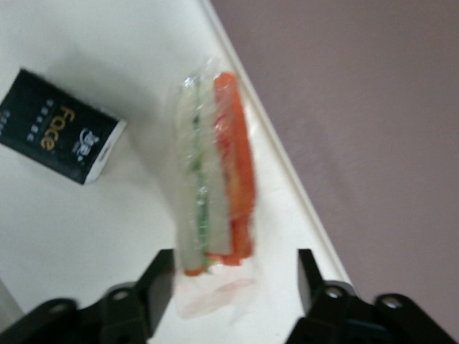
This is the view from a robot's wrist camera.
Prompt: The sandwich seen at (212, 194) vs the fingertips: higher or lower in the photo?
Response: higher

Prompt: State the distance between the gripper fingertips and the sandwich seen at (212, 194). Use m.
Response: 0.04 metres

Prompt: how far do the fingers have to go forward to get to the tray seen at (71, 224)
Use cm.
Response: 9 centimetres

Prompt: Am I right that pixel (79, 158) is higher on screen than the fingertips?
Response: yes

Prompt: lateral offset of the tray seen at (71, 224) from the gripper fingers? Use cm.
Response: left: 14 centimetres

